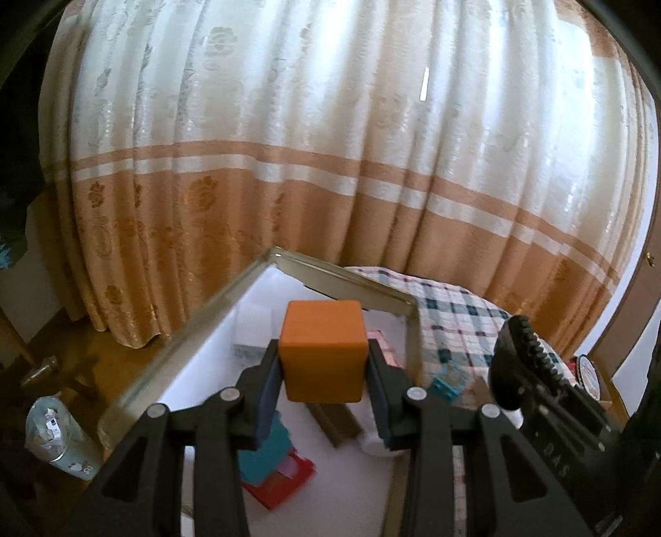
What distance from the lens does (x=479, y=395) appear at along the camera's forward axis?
0.742 feet

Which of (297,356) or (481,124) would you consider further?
(481,124)

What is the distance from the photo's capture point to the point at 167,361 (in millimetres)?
158

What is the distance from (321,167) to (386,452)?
0.46 m

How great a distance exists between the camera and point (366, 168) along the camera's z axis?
422 millimetres

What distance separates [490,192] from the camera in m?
0.37

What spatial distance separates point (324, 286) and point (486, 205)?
34.3 centimetres

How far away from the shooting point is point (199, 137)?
39.8 cm

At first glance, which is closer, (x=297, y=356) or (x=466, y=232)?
(x=297, y=356)

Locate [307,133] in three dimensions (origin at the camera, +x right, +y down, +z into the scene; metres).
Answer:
(-0.030, -0.297, 0.439)

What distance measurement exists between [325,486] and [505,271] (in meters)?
0.55

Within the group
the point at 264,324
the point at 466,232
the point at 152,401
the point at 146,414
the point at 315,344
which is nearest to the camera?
the point at 146,414

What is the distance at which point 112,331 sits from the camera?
71.9cm

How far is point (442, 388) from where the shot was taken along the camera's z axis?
0.21 meters

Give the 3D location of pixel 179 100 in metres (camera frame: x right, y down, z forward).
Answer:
(-0.281, -0.355, 0.337)

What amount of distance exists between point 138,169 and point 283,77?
0.39 metres

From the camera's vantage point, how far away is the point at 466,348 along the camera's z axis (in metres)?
0.30
